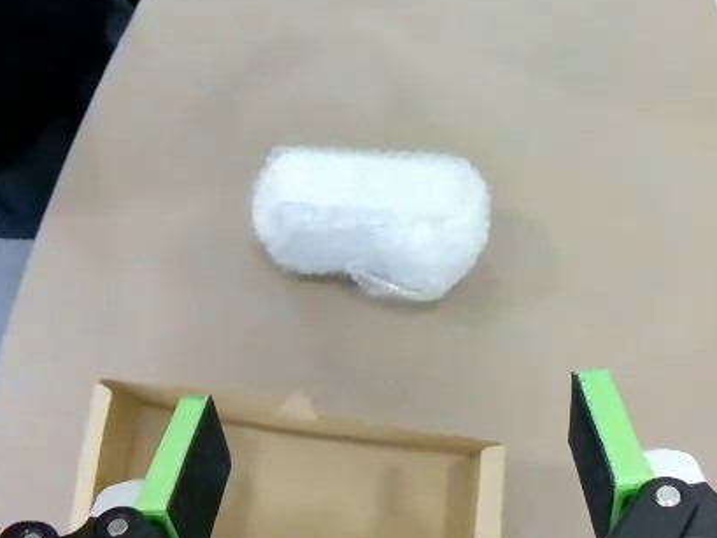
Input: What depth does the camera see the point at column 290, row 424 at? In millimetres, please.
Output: 391
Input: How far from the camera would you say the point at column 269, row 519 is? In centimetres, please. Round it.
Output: 41
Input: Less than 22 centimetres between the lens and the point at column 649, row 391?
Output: No
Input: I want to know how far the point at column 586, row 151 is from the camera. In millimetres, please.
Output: 514
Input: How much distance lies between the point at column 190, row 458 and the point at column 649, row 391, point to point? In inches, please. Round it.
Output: 16
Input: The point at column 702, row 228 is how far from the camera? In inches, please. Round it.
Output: 19
